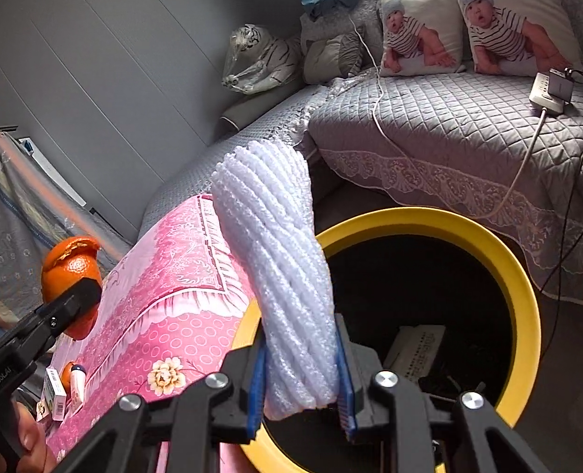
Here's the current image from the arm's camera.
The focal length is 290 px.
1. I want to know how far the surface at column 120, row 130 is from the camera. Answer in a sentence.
From where the picture was taken, the surface at column 120, row 130 is about 64.3 in away.
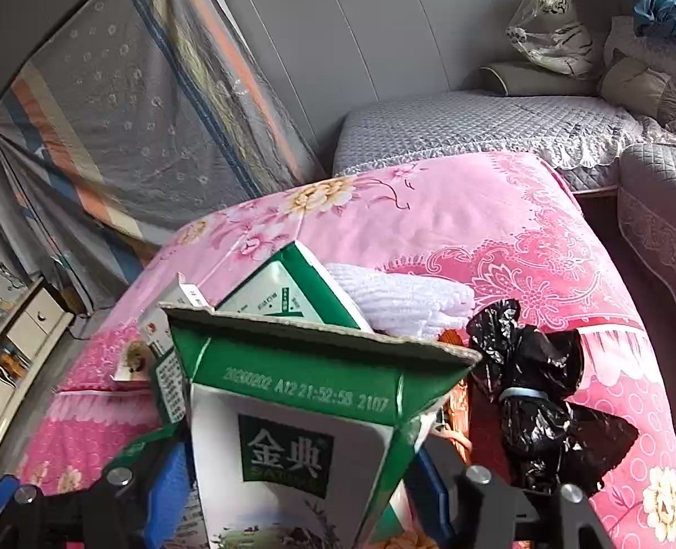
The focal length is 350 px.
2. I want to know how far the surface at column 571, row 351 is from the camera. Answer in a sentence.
From where the picture was taken, the surface at column 571, row 351 is about 6.8 in away.
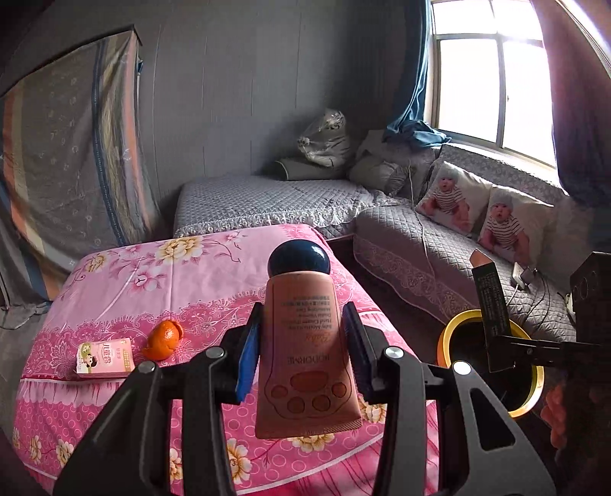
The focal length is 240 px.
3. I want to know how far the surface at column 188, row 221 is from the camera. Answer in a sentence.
From where the picture was taken, the surface at column 188, row 221 is about 37.8 in away.
